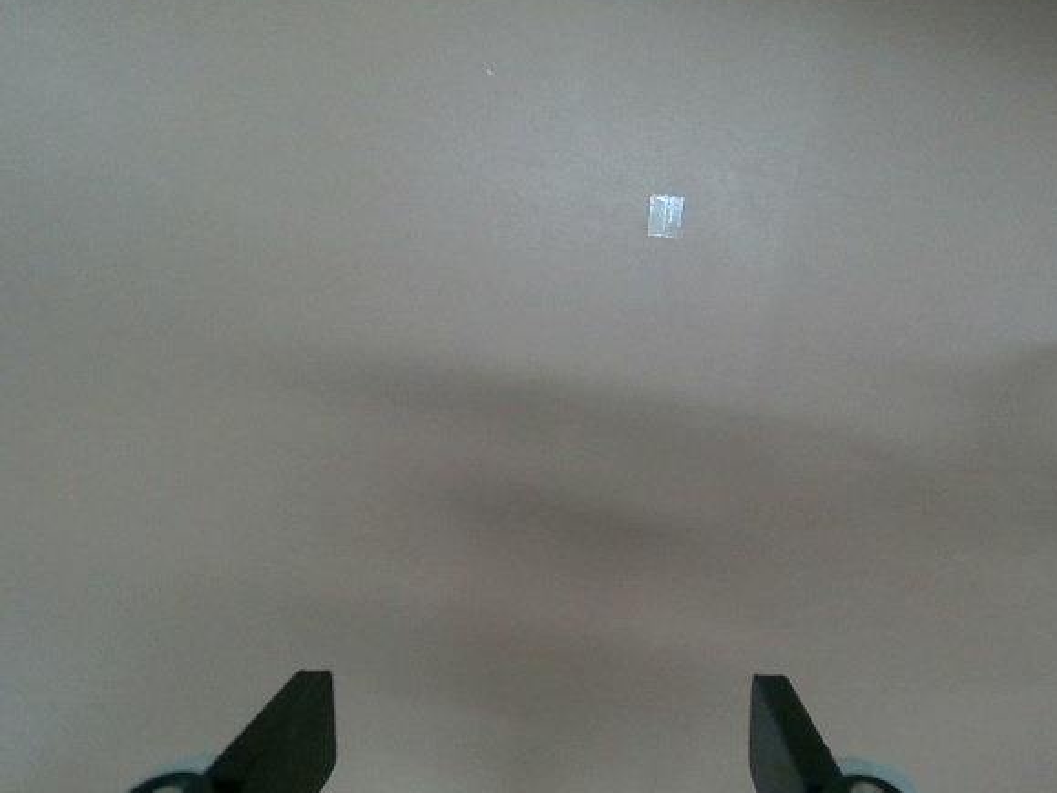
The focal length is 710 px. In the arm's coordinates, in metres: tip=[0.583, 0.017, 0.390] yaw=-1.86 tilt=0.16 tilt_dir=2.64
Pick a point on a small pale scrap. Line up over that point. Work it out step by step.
Small pale scrap: at (667, 207)
Where the gripper would land: (592, 378)
Error right in the image ≈ 0.057 m
Error up in the image ≈ 0.127 m
Image right, in the arm's axes = (cos(yaw), sin(yaw)) = (cos(-1.86), sin(-1.86)) = (-0.285, -0.958)
Image up, in the arm's axes = (-sin(yaw), cos(yaw)) = (0.958, -0.285)
Move = error right × image right + error up × image up = 0.057 × (-0.285, -0.958) + 0.127 × (0.958, -0.285) = (0.105, -0.091) m
New position = tip + move = (0.583, 0.017) + (0.105, -0.091) = (0.688, -0.074) m
Length of the move = √(0.105² + (-0.091)²) = 0.139 m
Lined up to begin with (within 0.02 m)? 0.139 ≥ 0.02, so no
